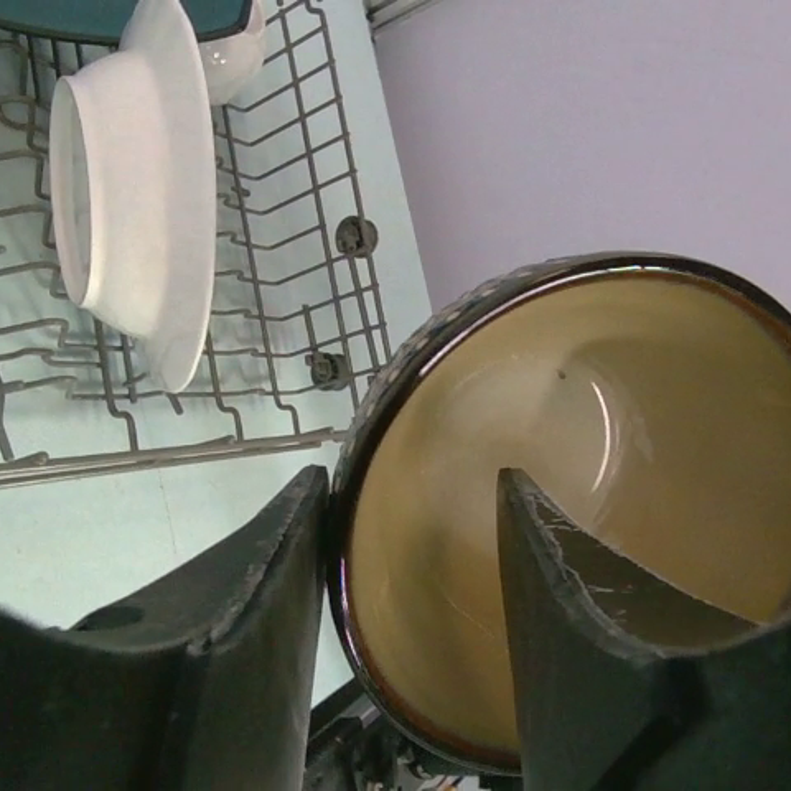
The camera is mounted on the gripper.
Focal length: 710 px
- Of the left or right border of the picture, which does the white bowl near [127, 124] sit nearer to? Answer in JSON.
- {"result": "left"}
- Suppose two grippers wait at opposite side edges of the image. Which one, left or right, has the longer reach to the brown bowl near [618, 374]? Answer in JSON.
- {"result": "left"}
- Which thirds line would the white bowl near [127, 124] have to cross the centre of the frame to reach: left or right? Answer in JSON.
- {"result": "right"}
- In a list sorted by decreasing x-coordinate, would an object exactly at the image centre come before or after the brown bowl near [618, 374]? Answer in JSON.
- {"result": "after"}
